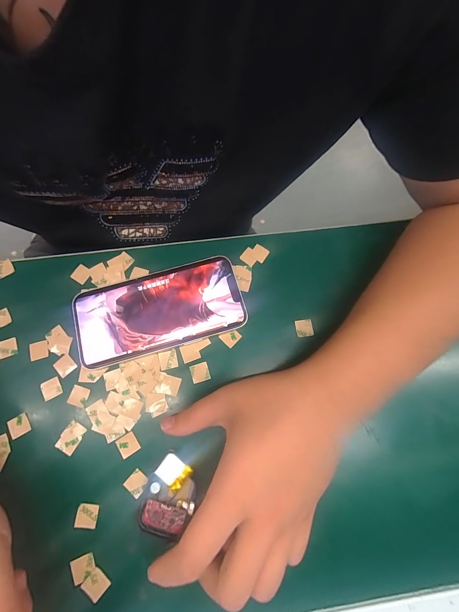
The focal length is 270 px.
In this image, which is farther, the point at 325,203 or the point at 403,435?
the point at 403,435

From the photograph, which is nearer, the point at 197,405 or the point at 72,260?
the point at 197,405

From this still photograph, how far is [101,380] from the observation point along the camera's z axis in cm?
22.7

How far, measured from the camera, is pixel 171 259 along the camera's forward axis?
0.289m

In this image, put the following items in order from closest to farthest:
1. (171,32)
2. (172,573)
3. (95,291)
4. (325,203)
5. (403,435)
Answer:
(171,32) → (172,573) → (95,291) → (325,203) → (403,435)

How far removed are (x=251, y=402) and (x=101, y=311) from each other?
0.496 feet

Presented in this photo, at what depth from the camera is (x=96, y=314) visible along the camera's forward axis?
0.770ft

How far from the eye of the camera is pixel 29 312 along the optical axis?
0.798 feet

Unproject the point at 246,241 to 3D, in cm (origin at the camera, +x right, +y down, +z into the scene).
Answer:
(1.7, -6.4, 26.7)

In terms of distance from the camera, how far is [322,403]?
0.171m

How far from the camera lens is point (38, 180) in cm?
19.8

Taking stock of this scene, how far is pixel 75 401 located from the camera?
22.2cm

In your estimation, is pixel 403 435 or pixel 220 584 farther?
pixel 403 435

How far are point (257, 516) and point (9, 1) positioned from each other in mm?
286

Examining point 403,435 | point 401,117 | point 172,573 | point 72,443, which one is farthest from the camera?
point 403,435

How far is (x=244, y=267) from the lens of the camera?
0.258 meters

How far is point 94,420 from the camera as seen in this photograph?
21.8cm

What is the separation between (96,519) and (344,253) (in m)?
0.303

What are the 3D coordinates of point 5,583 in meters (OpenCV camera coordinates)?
(-0.114, 0.142, 0.138)

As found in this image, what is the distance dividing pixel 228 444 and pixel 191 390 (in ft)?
0.208

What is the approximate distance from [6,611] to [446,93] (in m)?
0.360

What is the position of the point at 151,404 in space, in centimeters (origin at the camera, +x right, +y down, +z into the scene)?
(-6.4, 8.1, 22.1)

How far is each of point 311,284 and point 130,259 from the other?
0.570 ft
